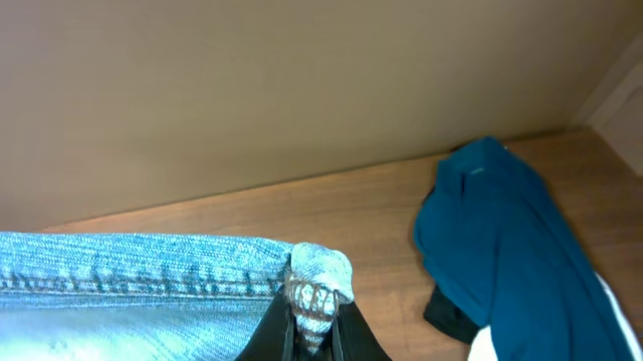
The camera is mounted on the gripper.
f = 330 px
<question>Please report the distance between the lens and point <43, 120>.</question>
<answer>56.4 centimeters.</answer>
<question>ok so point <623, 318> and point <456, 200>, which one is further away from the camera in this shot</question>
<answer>Point <456, 200>.</answer>
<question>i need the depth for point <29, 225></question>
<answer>80.5 centimeters.</answer>
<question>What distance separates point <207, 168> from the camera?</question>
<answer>69.5 centimeters.</answer>
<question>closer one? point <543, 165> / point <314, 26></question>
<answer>Point <314, 26>.</answer>
